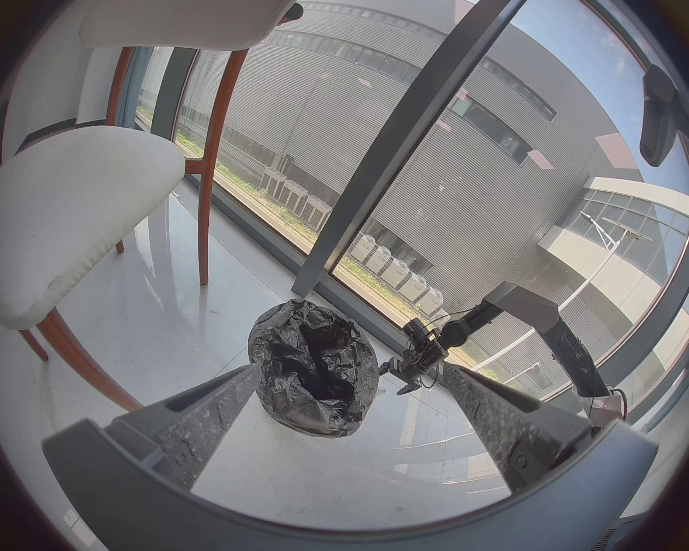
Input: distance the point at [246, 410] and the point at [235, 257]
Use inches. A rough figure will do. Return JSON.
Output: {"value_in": 20}
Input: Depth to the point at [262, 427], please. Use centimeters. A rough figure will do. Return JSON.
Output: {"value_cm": 35}
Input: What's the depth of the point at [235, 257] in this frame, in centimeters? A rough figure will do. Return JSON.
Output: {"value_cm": 65}
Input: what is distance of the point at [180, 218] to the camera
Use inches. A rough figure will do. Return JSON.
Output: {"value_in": 24}
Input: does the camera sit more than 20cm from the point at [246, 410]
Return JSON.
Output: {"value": true}
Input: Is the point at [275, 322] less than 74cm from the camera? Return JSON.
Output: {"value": true}
